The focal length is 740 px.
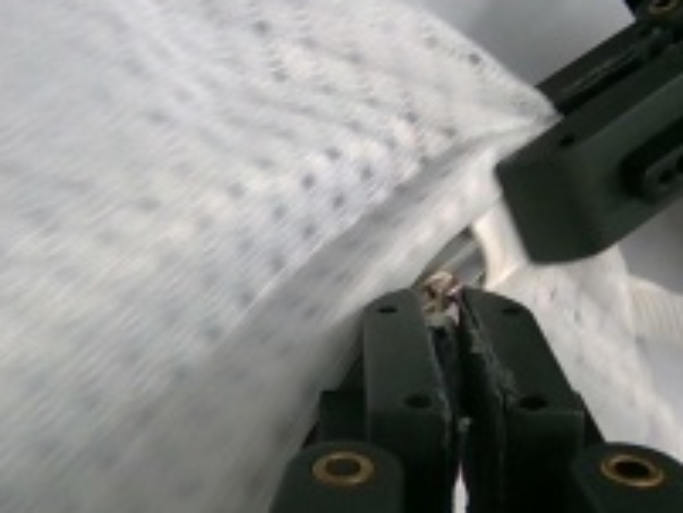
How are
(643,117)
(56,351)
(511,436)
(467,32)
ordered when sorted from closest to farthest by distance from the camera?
(511,436) → (56,351) → (643,117) → (467,32)

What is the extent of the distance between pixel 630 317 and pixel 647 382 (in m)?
0.017

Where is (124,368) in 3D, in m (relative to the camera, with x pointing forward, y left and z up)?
(0.097, 0.028, -0.015)

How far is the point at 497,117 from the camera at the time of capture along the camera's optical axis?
13.8cm

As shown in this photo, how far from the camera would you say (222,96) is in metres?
0.121

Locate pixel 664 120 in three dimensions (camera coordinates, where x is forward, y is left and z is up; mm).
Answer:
(126, -56, 23)

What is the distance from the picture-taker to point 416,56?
0.139m

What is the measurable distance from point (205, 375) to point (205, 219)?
0.90 inches

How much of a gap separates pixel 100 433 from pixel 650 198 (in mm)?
96

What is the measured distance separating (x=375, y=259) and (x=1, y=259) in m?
0.050

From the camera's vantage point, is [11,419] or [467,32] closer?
[11,419]

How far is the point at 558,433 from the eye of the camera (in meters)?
0.071

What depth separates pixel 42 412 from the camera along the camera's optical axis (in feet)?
0.293

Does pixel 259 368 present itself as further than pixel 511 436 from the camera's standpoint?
Yes

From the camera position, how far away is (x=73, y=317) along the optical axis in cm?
9.5

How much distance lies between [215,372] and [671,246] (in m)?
0.145

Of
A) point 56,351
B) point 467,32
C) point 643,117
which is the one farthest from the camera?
point 467,32

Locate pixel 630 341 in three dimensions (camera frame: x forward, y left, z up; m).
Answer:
(0.162, -0.065, -0.019)

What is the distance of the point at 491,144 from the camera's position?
5.33 inches

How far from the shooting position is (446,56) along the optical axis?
0.140 meters

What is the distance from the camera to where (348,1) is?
139 millimetres

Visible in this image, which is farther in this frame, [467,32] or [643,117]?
[467,32]

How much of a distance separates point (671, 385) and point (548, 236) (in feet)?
0.221
